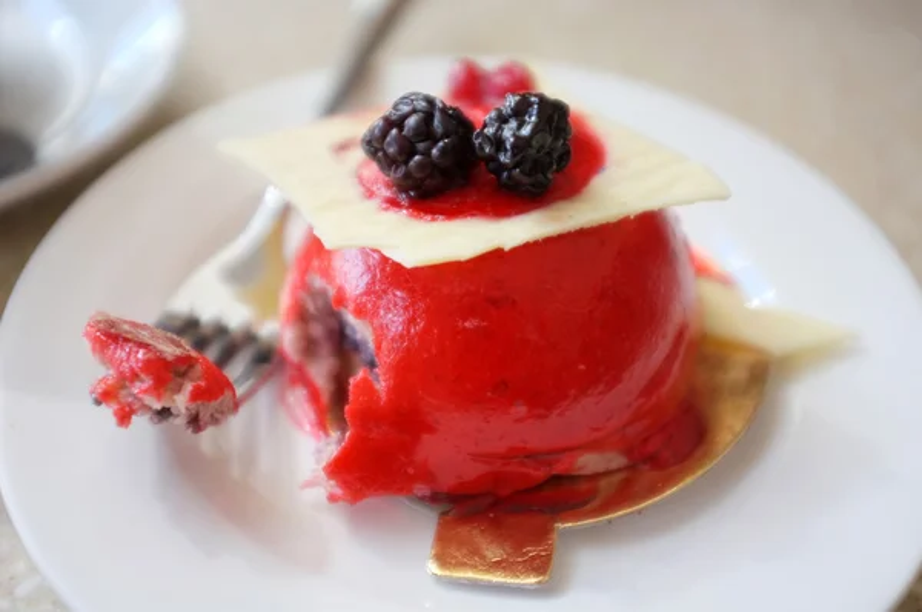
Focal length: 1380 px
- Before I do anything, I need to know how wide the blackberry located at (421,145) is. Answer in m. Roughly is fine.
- 0.02 metres.
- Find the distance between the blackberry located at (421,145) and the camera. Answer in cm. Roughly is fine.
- 24 centimetres.
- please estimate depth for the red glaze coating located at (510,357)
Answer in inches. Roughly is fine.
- 10 inches.
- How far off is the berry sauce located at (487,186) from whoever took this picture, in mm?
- 249 millimetres.
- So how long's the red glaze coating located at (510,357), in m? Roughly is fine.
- 0.07 metres.
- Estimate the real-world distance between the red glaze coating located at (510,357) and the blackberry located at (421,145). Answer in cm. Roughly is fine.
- 4 centimetres.
